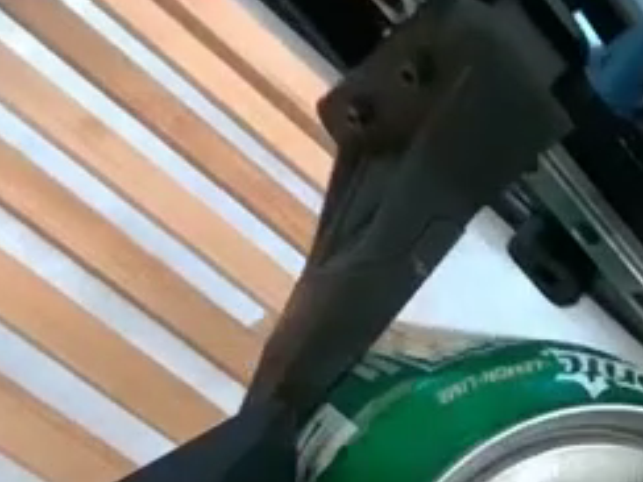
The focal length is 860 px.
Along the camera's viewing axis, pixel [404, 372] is 4.2 inches out.
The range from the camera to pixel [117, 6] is 11.2 inches.
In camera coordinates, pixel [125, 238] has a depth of 9.7 inches.
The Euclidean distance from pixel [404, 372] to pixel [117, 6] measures 8.3 inches.
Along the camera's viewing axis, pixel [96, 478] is 8.3 inches out.
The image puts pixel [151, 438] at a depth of 8.9 inches.
